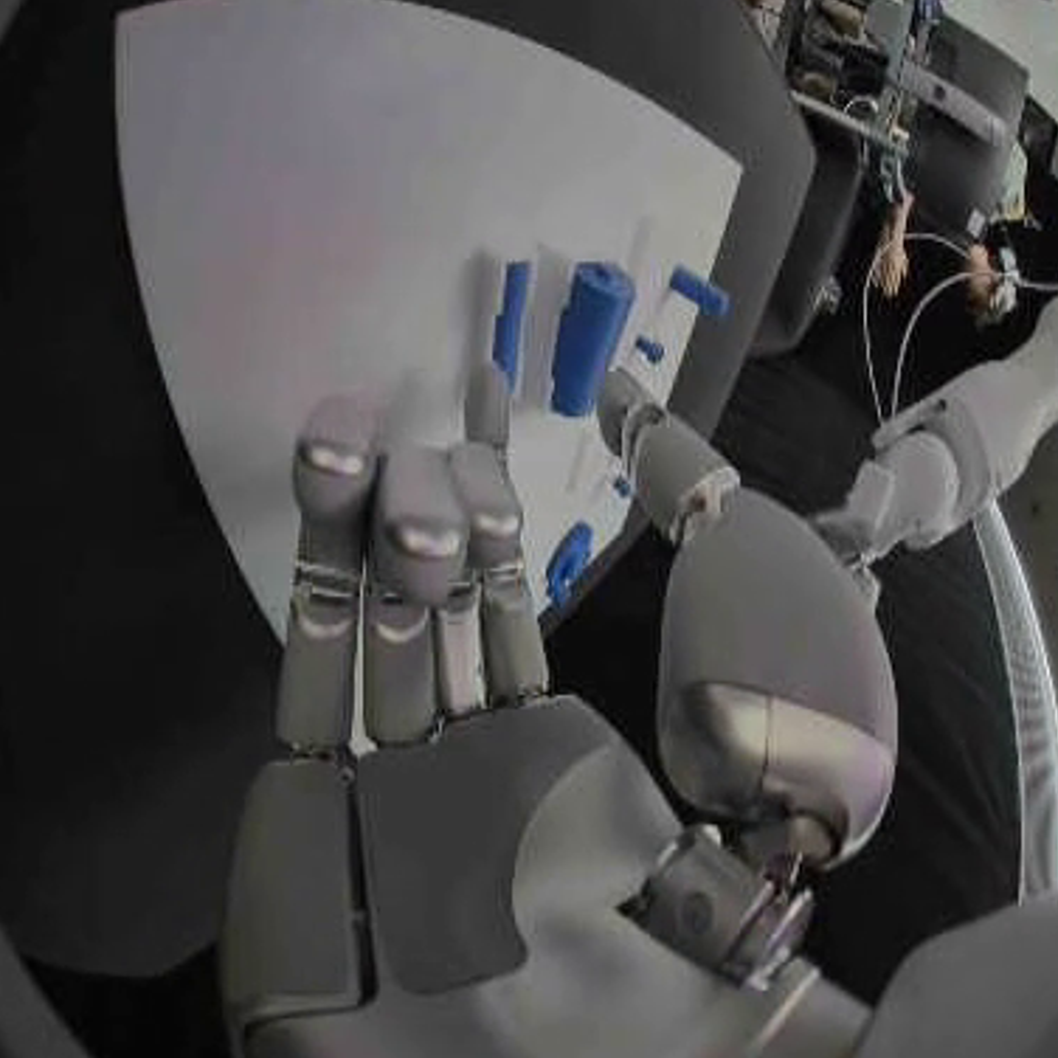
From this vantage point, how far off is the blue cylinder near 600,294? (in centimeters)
Approx. 15.1 centimeters.
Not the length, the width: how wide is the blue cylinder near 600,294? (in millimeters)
Approx. 26 millimeters.
